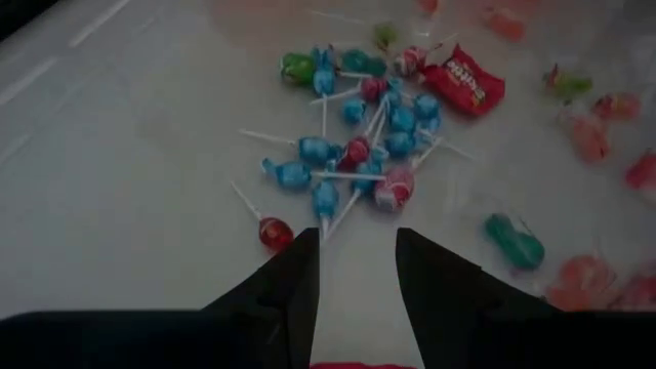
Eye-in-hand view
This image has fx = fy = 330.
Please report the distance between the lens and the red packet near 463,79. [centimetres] 31.6 centimetres.
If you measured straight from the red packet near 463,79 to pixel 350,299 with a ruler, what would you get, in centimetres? 23.4 centimetres.
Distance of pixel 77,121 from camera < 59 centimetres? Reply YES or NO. YES.
